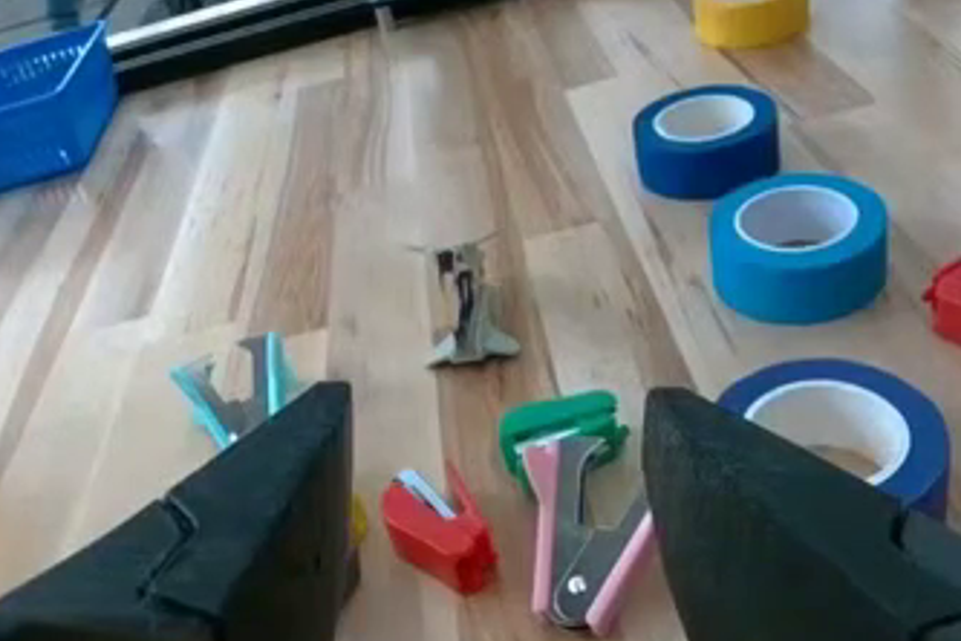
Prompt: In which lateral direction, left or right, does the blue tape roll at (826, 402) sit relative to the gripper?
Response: Right

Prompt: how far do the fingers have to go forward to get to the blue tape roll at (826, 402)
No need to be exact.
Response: 143 mm

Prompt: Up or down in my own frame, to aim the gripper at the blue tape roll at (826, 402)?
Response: Down

